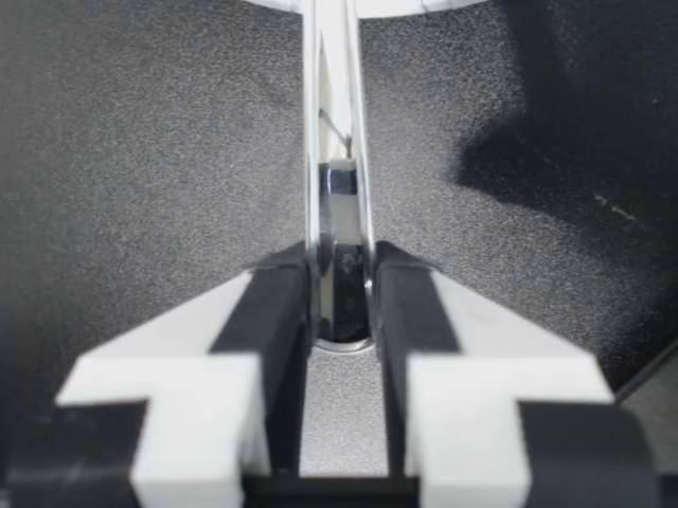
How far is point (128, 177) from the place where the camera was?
0.217 metres

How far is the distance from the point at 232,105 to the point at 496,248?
8.3cm

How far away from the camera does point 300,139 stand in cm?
18.7

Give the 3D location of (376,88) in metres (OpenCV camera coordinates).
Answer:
(0.010, -0.045, 0.175)

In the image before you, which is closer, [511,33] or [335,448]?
[511,33]

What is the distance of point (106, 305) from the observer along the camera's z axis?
0.797ft

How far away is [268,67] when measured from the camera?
182 mm

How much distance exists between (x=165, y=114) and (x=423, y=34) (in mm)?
82

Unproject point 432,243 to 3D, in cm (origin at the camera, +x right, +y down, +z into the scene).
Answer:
(2.6, -0.5, 18.4)

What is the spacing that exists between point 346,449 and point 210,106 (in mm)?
118

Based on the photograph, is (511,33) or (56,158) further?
(56,158)

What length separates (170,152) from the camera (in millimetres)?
207

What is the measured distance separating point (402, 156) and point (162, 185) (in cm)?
8.0

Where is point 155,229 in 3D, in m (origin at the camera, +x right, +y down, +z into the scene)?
(-0.059, -0.011, 0.220)

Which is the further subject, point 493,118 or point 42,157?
point 42,157

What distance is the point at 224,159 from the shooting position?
0.199 m

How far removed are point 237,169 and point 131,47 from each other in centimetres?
4.8

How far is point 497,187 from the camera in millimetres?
172

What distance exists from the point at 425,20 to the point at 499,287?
71mm

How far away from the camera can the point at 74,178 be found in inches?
8.94

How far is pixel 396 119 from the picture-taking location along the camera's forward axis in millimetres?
176
